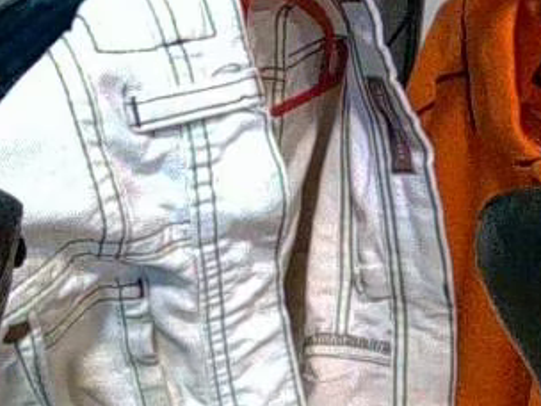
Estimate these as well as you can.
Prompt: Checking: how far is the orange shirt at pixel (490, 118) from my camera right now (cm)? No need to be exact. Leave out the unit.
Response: 35

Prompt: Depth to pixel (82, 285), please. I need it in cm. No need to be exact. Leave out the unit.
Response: 23

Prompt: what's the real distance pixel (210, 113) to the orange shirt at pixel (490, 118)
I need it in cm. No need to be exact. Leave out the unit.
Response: 17

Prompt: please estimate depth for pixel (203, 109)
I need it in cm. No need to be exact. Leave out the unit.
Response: 23

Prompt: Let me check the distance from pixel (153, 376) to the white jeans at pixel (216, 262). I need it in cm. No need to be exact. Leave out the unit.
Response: 5

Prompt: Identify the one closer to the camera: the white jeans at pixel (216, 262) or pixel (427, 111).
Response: white jeans at pixel (216, 262)

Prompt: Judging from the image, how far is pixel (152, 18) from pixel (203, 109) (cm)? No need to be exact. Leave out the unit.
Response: 4

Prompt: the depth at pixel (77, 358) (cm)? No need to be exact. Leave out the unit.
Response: 25

